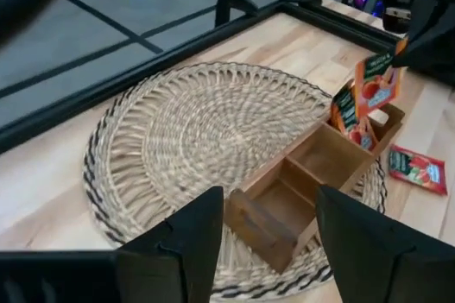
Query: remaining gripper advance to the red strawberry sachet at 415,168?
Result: ~25.0 cm.
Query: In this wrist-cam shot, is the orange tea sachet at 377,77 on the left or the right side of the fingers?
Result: Right.
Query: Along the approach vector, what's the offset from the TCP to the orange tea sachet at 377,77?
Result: ~21.8 cm.
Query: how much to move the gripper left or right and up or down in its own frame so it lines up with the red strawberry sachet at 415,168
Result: Right by 21.9 cm; down by 9.7 cm.
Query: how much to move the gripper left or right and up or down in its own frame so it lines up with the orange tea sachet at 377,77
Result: Right by 13.3 cm; up by 2.7 cm.
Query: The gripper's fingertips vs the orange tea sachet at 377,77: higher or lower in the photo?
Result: Lower.
